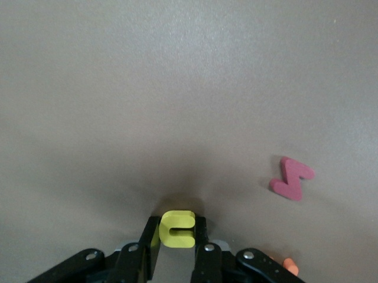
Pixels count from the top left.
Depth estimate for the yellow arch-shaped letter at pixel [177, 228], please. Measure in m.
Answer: 0.151 m from the camera.
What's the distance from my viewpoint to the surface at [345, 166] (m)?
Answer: Somewhere near 0.153 m.
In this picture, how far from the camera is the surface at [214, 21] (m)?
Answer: About 0.136 m from the camera.
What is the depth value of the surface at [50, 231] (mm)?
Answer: I'd estimate 150 mm.
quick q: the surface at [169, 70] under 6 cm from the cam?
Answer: no
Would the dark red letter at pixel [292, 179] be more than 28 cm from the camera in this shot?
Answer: no
